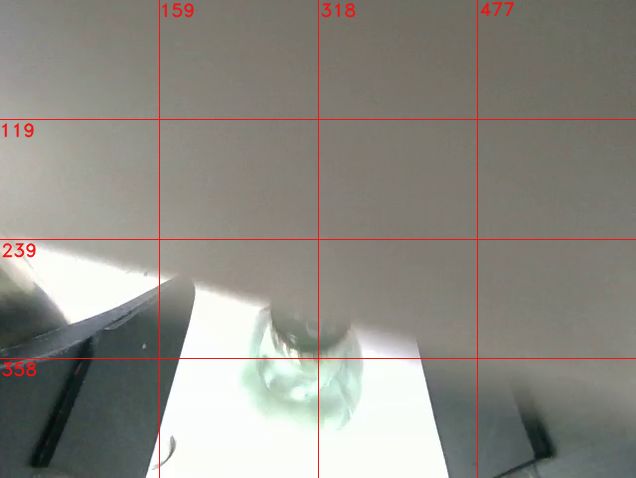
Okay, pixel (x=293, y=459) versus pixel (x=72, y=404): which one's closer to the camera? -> pixel (x=72, y=404)
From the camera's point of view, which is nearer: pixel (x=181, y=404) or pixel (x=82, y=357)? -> pixel (x=82, y=357)
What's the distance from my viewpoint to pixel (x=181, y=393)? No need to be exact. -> 26 centimeters
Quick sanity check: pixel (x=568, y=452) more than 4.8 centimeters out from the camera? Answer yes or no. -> yes
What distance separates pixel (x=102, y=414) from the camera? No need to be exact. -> 9 centimeters
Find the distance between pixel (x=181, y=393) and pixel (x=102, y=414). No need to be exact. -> 18 centimeters
